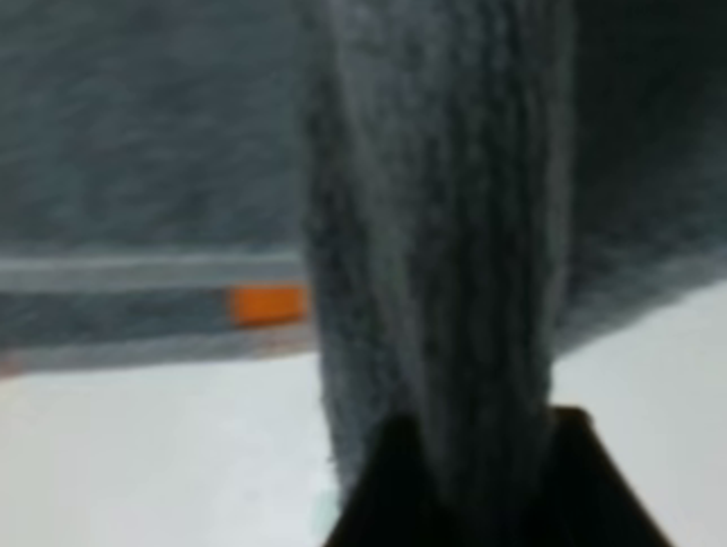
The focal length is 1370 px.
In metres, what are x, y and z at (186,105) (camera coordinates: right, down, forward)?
(-0.029, -0.027, 0.221)

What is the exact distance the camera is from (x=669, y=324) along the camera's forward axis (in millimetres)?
219

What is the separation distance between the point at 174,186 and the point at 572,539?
13.7 centimetres

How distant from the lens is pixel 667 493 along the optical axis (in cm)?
22.4

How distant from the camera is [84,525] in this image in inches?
9.65

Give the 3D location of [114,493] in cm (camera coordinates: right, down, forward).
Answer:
(-4.3, 3.8, 24.3)

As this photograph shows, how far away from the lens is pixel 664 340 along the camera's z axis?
0.721 ft

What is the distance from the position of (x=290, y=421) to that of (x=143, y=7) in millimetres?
73

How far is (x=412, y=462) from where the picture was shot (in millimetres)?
112

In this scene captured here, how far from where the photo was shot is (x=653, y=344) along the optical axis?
0.220m

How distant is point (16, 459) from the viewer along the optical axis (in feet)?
0.803

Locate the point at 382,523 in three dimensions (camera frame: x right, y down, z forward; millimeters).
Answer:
(1, 18, 103)

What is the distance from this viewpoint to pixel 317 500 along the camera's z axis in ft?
0.778

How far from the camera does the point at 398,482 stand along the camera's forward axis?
109mm
